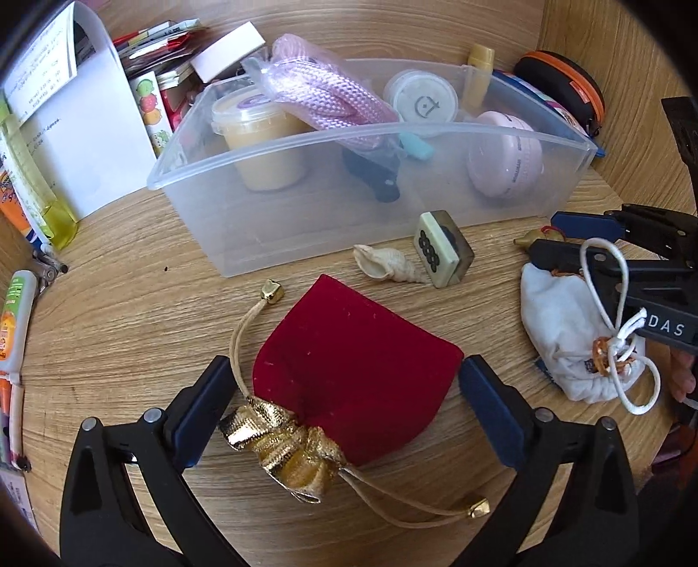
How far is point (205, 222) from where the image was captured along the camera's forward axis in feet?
0.34

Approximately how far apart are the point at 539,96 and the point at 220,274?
392 millimetres

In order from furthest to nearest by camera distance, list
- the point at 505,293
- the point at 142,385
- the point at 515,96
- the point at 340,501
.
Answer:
the point at 515,96
the point at 505,293
the point at 142,385
the point at 340,501

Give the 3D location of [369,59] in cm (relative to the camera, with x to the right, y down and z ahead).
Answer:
(1.8, -19.4, 17.4)

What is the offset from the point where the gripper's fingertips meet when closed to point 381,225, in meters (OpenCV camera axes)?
(0.017, -0.065, 0.008)

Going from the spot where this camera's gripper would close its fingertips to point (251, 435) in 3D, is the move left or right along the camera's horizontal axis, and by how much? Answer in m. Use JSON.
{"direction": "left", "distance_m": 0.033}

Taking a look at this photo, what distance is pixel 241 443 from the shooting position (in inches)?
3.05

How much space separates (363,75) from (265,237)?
0.18 m

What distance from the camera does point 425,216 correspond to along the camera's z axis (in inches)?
5.26

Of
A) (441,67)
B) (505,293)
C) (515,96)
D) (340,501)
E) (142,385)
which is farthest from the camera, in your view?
(441,67)

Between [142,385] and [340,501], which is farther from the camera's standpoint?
[142,385]

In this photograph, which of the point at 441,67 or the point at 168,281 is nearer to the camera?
the point at 168,281

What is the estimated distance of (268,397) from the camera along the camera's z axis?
0.09 meters

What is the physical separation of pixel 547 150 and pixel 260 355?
0.18m

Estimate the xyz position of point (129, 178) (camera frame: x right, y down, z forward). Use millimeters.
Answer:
(-218, -103, 185)

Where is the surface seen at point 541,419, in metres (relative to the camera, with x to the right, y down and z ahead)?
(0.060, 0.043, 0.059)

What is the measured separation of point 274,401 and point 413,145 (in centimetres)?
11.2

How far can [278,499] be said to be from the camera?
81 mm

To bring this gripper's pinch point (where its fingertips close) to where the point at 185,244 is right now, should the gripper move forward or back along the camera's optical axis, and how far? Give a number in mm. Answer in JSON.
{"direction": "forward", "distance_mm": 25}

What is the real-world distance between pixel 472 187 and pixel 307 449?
5.64 inches

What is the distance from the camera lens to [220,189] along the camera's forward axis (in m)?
0.09

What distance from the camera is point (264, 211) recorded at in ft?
0.35

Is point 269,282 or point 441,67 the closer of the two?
point 269,282

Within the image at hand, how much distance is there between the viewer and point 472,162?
0.11 m

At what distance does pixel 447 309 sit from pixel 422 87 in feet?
0.61

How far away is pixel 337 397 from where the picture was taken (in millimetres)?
98

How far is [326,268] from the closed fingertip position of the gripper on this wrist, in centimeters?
4.5
